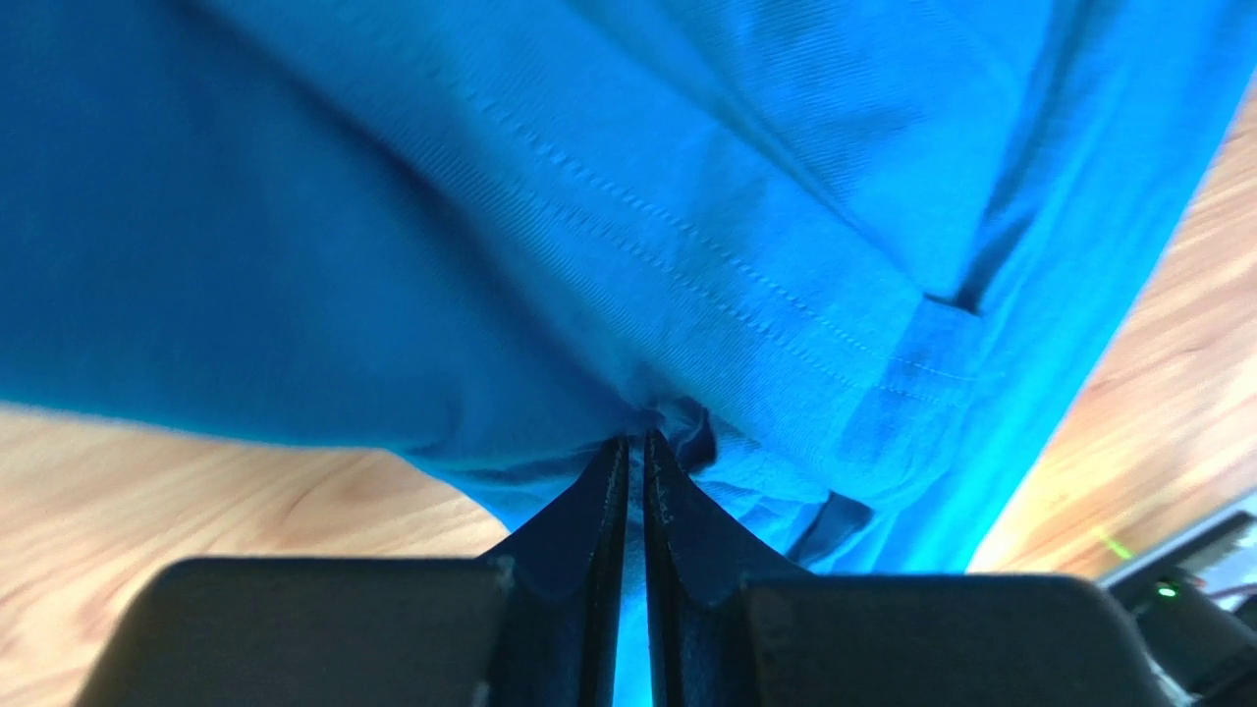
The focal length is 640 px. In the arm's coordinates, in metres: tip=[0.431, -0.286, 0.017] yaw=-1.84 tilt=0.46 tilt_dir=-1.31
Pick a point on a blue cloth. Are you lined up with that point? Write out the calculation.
Blue cloth: pixel (468, 234)
Where the gripper would land: (634, 441)
Offset right in the image ≈ -0.030 m
Offset up in the image ≈ 0.057 m
Image right, in the arm's axes = (cos(yaw), sin(yaw)) = (cos(-1.84), sin(-1.84)) = (-0.266, -0.964)
Image up, in the arm's axes = (-sin(yaw), cos(yaw)) = (0.964, -0.266)
Move = offset right × image right + offset up × image up = -0.030 × (-0.266, -0.964) + 0.057 × (0.964, -0.266) = (0.063, 0.014) m
Goal = tip + move = (0.431, -0.286) + (0.063, 0.014) = (0.494, -0.272) m
Length of the move = √(0.063² + 0.014²) = 0.065 m
Lined up (within 0.02 m)? 0.065 ≥ 0.02, so no
